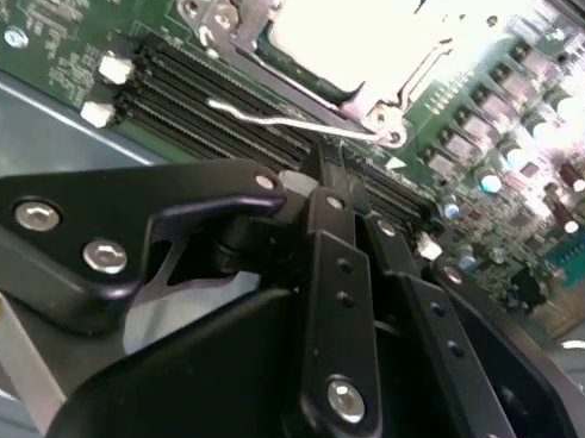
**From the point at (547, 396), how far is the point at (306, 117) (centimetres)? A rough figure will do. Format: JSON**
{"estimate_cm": 13}

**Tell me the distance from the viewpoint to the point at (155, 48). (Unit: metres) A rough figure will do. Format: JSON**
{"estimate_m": 0.17}

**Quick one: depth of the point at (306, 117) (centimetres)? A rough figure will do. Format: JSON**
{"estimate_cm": 19}

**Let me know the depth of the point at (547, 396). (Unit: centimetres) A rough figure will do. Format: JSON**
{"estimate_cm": 9}

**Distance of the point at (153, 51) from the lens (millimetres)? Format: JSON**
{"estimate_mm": 170}

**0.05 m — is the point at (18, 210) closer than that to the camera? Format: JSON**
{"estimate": false}

